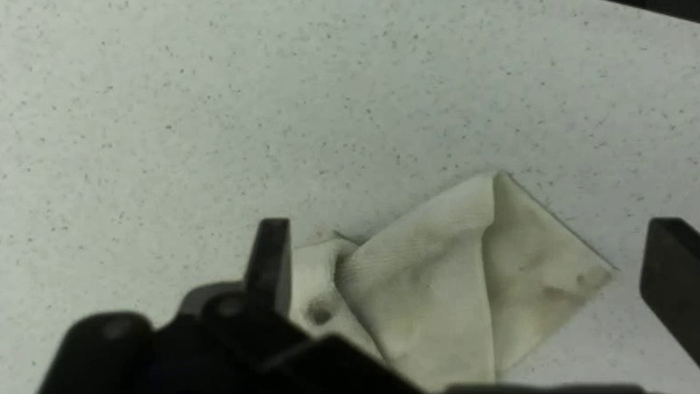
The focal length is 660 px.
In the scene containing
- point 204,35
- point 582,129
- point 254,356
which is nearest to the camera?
point 254,356

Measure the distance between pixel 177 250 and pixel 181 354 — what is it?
0.261 m

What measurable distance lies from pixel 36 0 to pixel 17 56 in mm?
31

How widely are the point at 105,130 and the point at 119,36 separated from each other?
0.051 metres

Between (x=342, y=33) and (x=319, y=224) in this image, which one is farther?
(x=319, y=224)

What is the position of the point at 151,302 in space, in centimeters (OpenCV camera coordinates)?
(-11.4, 6.0, 37.9)

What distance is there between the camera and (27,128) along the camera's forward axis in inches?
13.19

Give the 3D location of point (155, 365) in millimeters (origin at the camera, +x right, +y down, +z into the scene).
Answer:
(-32, 28, 109)

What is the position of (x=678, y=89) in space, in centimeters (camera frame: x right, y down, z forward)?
(16.7, -5.5, 33.5)

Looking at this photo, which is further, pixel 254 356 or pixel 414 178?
pixel 414 178

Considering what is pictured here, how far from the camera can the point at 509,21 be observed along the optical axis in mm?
318

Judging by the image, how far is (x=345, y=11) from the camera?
1.030 feet

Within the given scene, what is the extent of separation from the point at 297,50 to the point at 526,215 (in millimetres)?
152

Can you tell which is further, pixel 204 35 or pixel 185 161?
pixel 185 161

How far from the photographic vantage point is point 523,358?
0.399m

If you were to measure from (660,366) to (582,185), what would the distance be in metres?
0.134

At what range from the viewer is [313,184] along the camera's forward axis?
0.352m

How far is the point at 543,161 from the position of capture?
0.349 meters

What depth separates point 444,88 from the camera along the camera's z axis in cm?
33.2

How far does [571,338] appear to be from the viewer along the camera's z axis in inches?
15.50

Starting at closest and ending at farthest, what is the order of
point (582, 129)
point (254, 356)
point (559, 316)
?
1. point (254, 356)
2. point (582, 129)
3. point (559, 316)

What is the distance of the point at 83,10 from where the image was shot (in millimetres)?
310

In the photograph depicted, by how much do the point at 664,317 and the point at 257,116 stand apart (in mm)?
228
